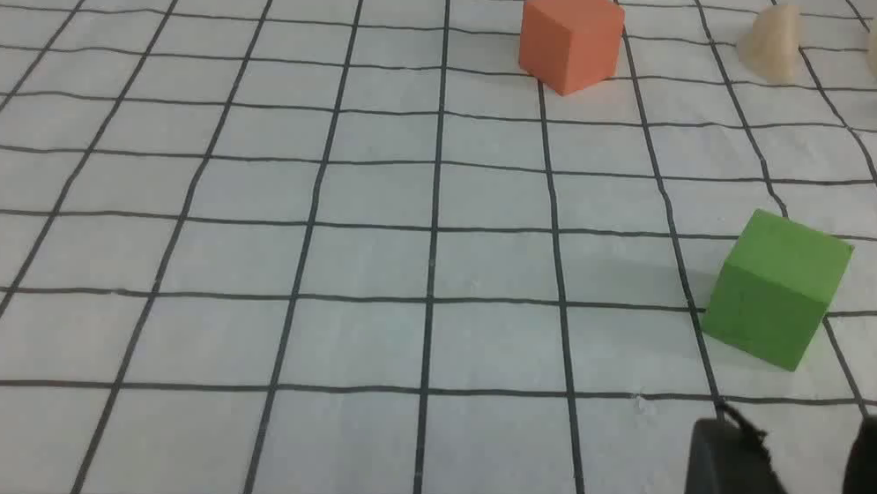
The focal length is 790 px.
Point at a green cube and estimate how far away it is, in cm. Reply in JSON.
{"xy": [775, 288], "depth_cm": 25.8}
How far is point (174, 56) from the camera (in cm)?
39.5
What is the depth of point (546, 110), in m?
0.386
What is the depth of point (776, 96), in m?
0.410
